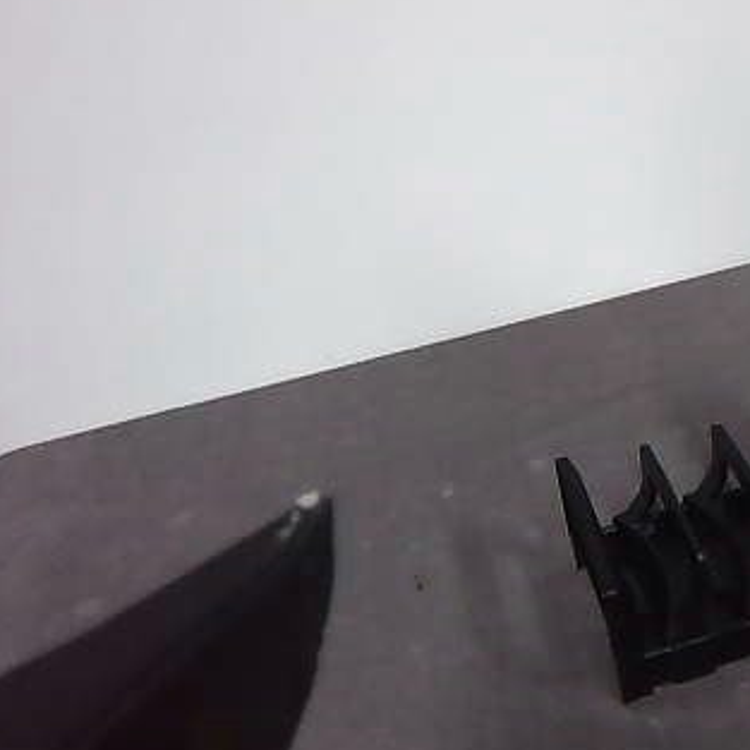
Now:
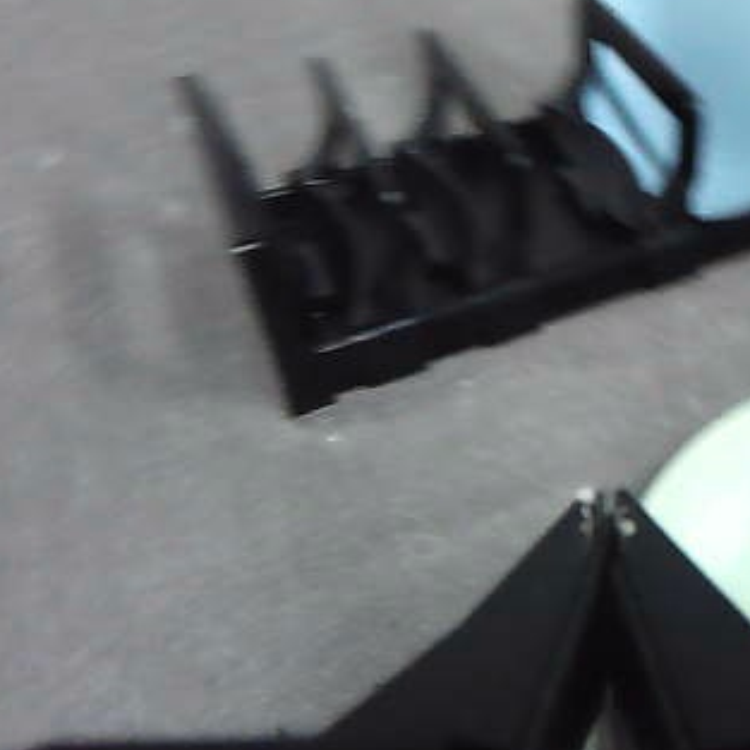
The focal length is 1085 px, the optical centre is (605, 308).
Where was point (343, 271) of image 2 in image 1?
[659, 598]
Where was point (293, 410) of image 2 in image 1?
[625, 698]
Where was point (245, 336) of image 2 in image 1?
[589, 638]
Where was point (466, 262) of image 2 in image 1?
[742, 593]
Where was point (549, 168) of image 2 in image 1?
out of view
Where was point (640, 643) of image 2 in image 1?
on the gripper
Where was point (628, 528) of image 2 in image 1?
on the gripper
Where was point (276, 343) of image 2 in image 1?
[620, 653]
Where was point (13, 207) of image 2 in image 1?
[428, 528]
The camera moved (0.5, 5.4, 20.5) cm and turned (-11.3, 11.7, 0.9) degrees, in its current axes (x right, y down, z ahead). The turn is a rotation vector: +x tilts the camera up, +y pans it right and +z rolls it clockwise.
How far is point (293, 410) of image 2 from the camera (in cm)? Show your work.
In image 1: (625, 698)
Lens distortion: small
Corrected for the turn = (625, 698) rotated by (11.3, -11.7, -0.9) degrees = (409, 475)
Parallax in x = 409 − 293 = 116 px
Pixels from centre = 409 − 605 = -196 px
Depth = (focal length × move right − pixels from centre × move ahead) / parallax = (1085 × 0.5 − (-196) × 20.5) / 116 = (542.5 − (-4018)) / 116 = 4560.5 / 116 = 39.3 cm
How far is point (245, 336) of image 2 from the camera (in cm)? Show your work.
In image 1: (589, 638)
Lens distortion: small
Corrected for the turn = (589, 638) rotated by (11.3, -11.7, -0.9) degrees = (371, 421)
Parallax in x = 371 − 245 = 126 px
Pixels from centre = 371 − 605 = -234 px
Depth = (focal length × move right − pixels from centre × move ahead) / parallax = (1085 × 0.5 − (-234) × 20.5) / 126 = (542.5 − (-4797)) / 126 = 5339.5 / 126 = 42.4 cm
